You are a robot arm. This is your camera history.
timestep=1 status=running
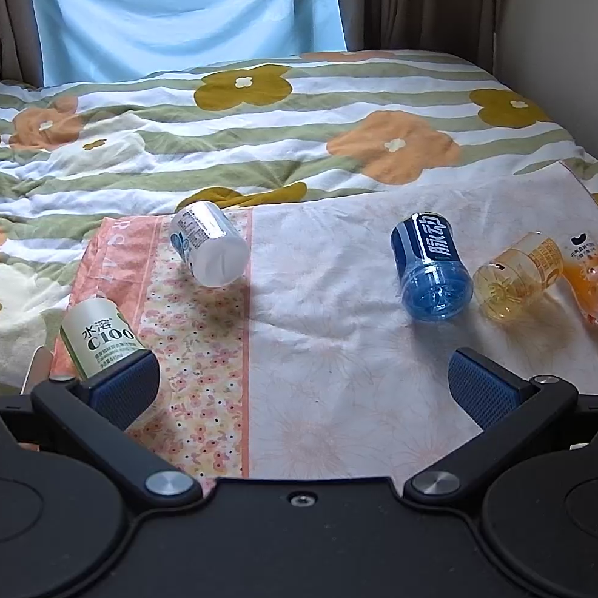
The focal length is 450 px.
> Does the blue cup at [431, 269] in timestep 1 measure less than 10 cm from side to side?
yes
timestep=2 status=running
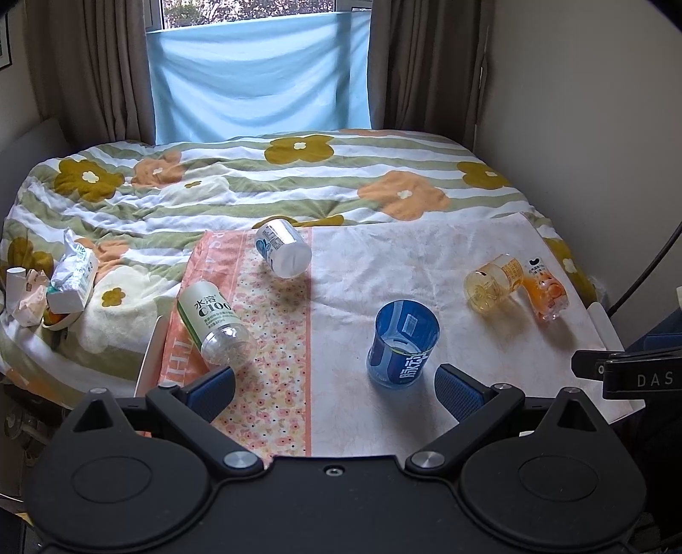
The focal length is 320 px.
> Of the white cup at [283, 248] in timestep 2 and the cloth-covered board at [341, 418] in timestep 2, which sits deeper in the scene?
the white cup
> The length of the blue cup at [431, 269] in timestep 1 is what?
10.4 cm
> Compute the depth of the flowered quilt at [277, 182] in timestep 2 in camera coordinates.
98.9 cm
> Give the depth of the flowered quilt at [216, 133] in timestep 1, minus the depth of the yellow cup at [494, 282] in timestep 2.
64.4 cm
